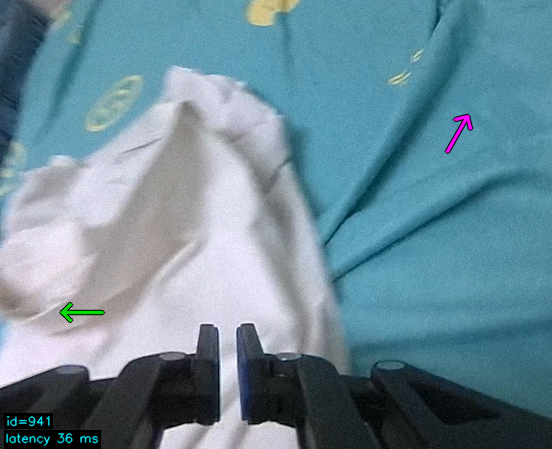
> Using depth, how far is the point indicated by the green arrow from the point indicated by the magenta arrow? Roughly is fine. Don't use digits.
Two hundred seventy-three millimetres
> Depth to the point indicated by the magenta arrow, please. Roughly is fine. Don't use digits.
Two hundred seventy-four millimetres
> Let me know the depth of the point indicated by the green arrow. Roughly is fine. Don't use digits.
Two hundred fifty-one millimetres
